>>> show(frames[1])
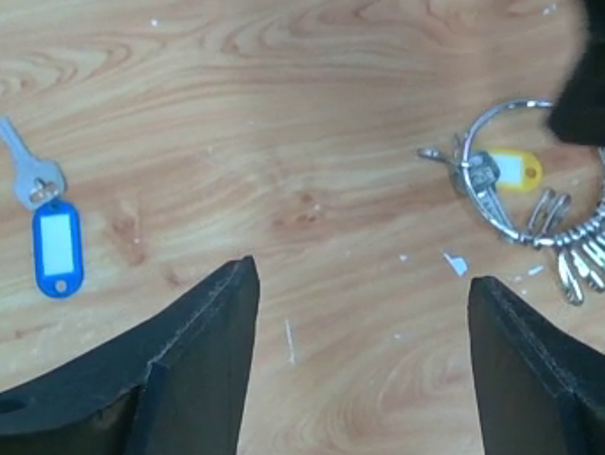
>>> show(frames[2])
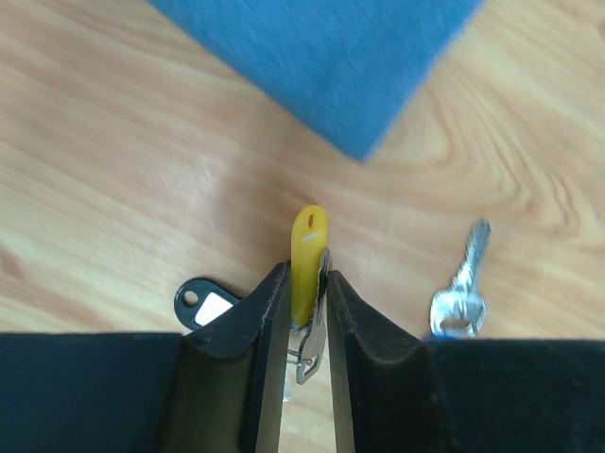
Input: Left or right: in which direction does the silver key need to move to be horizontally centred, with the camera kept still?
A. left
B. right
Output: A. left
